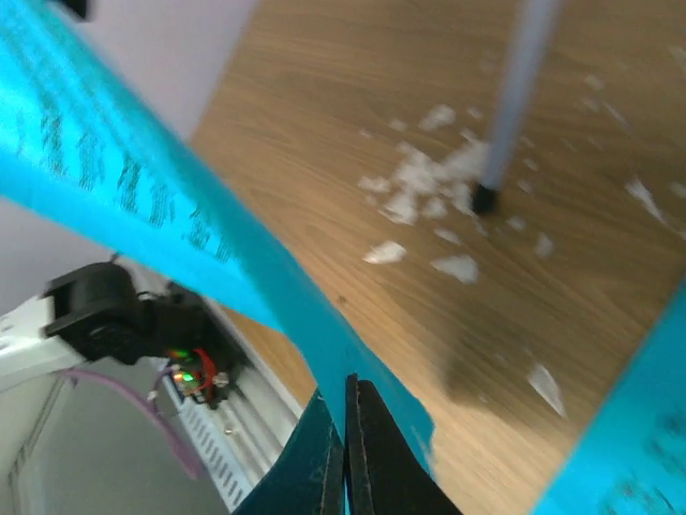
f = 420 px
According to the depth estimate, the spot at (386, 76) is 39.5 centimetres from the camera.
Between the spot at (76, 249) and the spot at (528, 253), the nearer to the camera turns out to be the spot at (528, 253).
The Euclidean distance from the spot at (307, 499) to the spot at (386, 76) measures 40.1 centimetres.
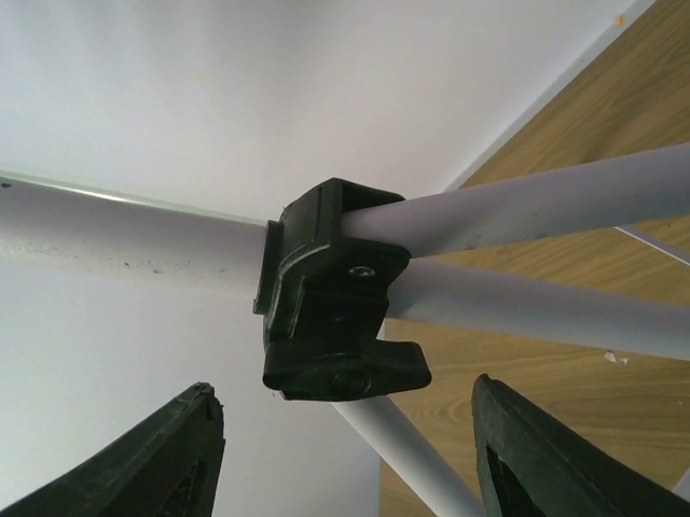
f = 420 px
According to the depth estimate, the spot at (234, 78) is 47.1 centimetres from the camera.
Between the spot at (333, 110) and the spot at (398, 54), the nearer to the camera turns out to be the spot at (398, 54).
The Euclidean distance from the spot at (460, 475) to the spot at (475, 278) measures 41.8 centimetres.
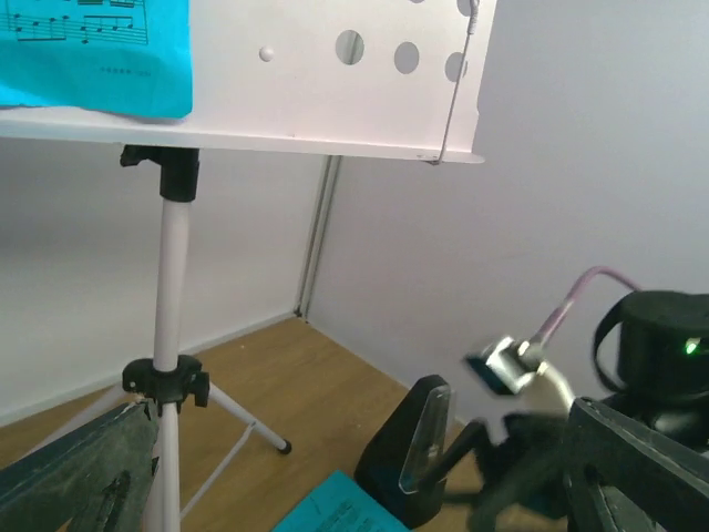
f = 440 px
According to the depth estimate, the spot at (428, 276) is 84.2 centimetres from the camera.
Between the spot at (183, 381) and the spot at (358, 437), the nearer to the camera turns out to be the spot at (183, 381).
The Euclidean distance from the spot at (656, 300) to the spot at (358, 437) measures 51.2 centimetres.
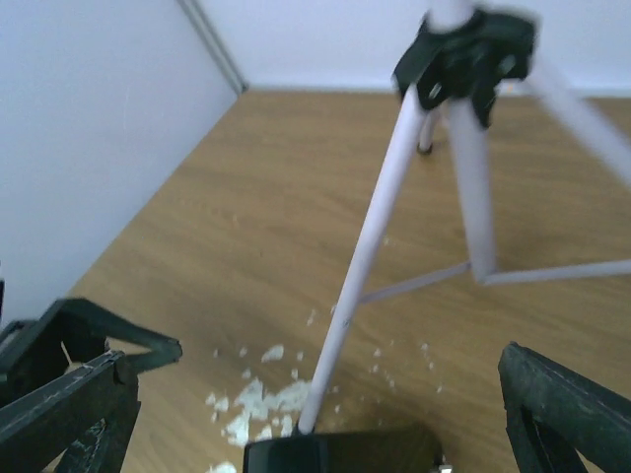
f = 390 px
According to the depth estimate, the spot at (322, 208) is 51.0 centimetres from the camera.
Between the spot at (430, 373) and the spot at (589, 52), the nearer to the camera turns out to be the spot at (430, 373).
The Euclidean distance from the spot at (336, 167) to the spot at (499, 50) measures 39.0 centimetres.
